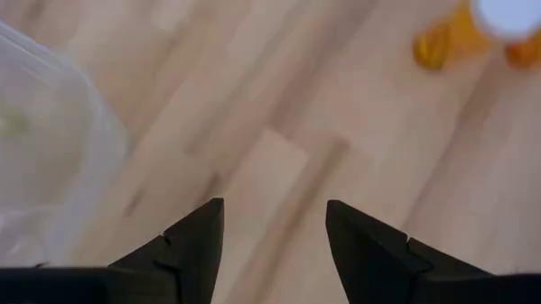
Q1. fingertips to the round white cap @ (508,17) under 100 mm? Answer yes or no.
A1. no

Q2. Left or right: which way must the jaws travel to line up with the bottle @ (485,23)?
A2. right

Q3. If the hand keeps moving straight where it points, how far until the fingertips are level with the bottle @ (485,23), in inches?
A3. around 4 in

